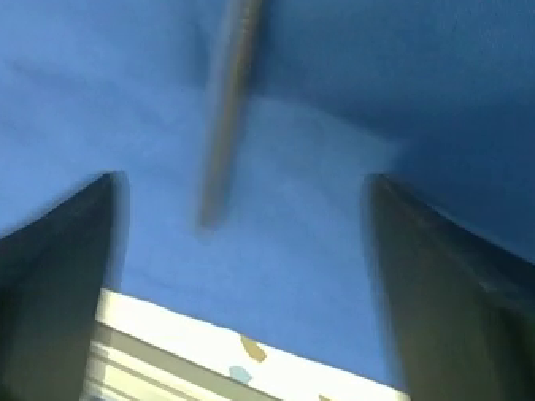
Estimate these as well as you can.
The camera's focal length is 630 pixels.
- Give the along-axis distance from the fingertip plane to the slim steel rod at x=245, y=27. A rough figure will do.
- 3 cm from the fingertips.
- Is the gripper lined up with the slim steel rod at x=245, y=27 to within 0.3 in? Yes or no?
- No
